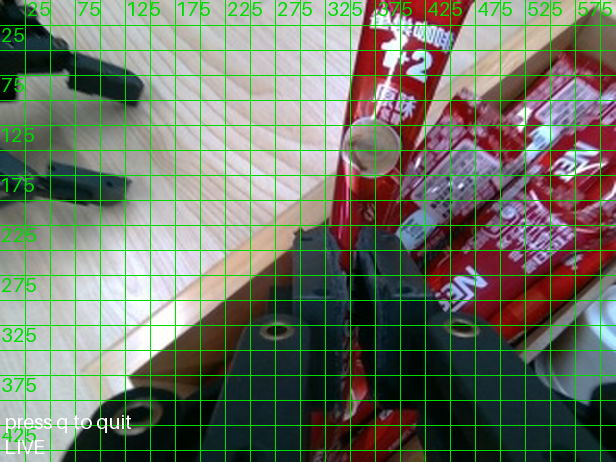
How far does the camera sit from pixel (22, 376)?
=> 20.8 cm
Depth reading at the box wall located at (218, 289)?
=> 13.0 cm
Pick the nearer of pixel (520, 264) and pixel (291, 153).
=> Pixel (520, 264)
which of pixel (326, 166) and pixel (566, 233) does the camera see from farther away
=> Pixel (326, 166)
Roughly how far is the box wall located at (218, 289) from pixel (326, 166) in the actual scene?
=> 11.7 cm
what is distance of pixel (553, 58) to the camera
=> 16.4 cm
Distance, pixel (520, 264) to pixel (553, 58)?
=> 9.2 cm
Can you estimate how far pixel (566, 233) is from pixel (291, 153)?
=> 14.6 cm
